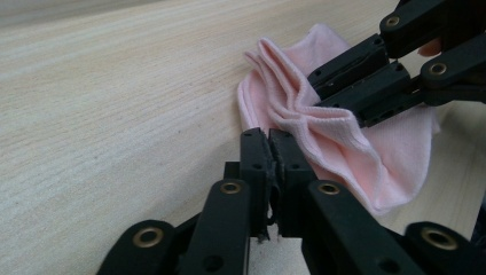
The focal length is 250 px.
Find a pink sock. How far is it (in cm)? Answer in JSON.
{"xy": [344, 142], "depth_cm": 9.9}
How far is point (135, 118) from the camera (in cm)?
10.9
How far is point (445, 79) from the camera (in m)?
0.087
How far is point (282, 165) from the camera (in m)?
0.071
